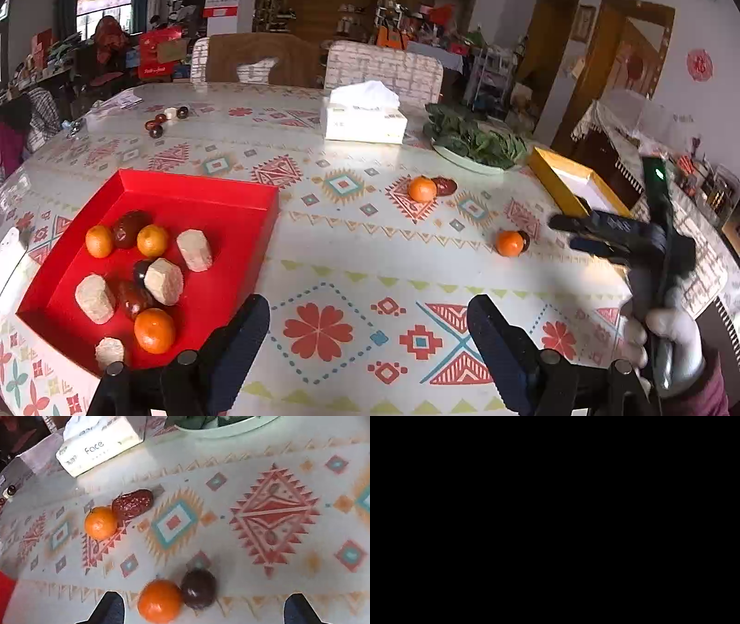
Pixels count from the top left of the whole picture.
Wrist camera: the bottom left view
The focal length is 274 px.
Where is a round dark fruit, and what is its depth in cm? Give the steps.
Position in the image: (199, 589)
Edge pixels: (194, 568), (204, 608)
Apparent span = √((204 - 194)² + (608 - 568)²) = 41 px
Physical span ≈ 2.8 cm
Depth = focal length × physical span / apparent span = 274 × 2.8 / 41 = 18.7 cm
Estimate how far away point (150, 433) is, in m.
0.398
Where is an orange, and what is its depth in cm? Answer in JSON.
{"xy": [160, 601], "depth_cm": 17.1}
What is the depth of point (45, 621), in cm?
24.7
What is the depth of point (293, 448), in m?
0.247
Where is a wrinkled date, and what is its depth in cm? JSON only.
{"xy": [133, 503], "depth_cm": 26.7}
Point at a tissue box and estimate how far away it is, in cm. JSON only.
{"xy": [100, 431], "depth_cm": 36.2}
